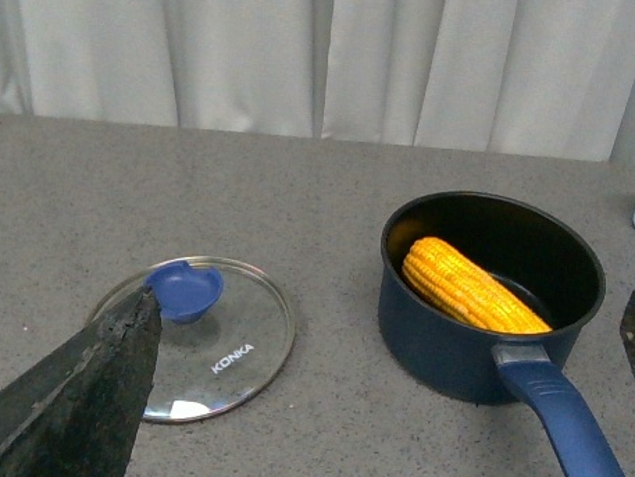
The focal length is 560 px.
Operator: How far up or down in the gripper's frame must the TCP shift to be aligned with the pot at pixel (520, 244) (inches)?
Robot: Move the gripper 8.3 inches down.
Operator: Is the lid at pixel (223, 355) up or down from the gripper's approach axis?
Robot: The gripper should go down.
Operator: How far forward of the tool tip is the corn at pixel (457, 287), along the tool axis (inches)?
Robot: Roughly 10.5 inches.
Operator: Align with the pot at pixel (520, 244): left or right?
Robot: Right, that's it.
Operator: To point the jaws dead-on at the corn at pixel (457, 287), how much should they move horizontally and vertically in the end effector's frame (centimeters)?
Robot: Go 8.6 centimeters right and 20.7 centimeters down.
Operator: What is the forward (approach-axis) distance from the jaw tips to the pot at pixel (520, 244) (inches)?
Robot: 13.0 inches or so.
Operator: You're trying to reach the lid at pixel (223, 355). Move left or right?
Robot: Hmm, left.
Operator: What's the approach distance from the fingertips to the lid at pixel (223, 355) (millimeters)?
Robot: Approximately 239 millimeters.
